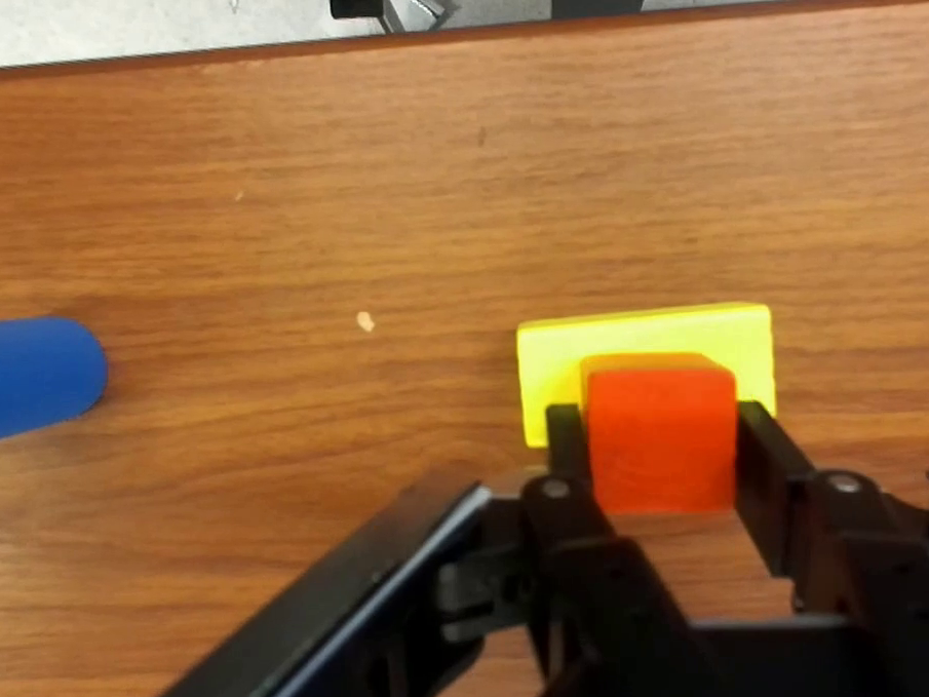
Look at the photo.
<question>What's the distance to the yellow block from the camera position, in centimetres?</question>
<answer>Roughly 17.6 cm.</answer>
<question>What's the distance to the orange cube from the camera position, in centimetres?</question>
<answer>Roughly 15.7 cm.</answer>
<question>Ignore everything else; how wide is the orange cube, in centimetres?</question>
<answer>Roughly 3.1 cm.</answer>
